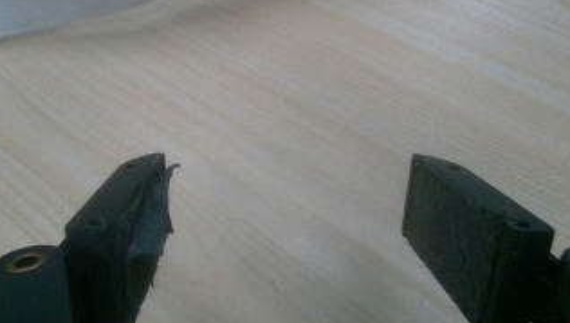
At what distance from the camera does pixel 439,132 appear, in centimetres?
15.5 cm
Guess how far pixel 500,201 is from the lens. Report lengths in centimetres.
7.7 cm
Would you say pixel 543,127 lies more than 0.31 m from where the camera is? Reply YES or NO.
NO
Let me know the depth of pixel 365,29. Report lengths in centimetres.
18.1 cm
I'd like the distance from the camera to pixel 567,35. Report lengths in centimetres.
17.9 cm
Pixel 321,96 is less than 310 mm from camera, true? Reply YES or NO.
YES
